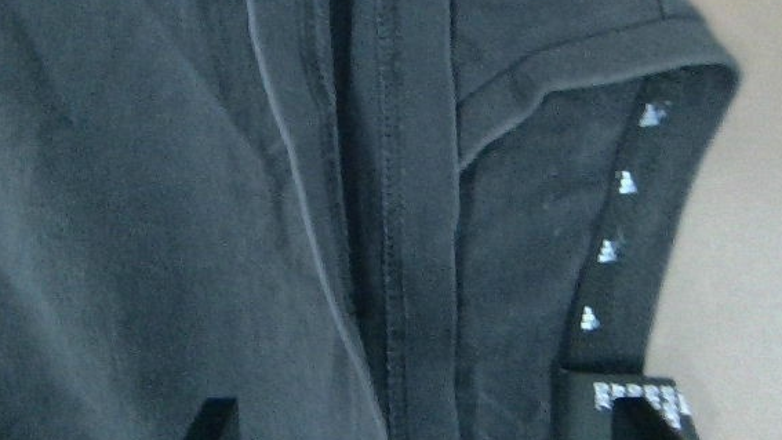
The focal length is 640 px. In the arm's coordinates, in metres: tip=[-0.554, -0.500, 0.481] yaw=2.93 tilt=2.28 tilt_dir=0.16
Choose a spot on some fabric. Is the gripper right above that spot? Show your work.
Fabric: pixel (294, 124)
Spot straight below the gripper: (423, 416)
Offset right in the picture ≈ -0.048 m
Offset up in the picture ≈ -0.085 m, after correcting for the viewing angle (in raw pixels, the point is above the landing spot)
Picture right, in the arm's axes = (cos(yaw), sin(yaw)) = (cos(2.93), sin(2.93)) = (-0.978, 0.210)
Picture up, in the arm's axes = (-sin(yaw), cos(yaw)) = (-0.210, -0.978)
Move = offset right × picture right + offset up × picture up = -0.048 × (-0.978, 0.210) + (-0.085) × (-0.210, -0.978) = (0.065, 0.073) m
Target = tip + move = (-0.554, -0.500) + (0.065, 0.073) = (-0.489, -0.427) m
Length of the move = √(0.065² + 0.073²) = 0.098 m
Lined up (within 0.02 m)? 0.098 ≥ 0.02, so no
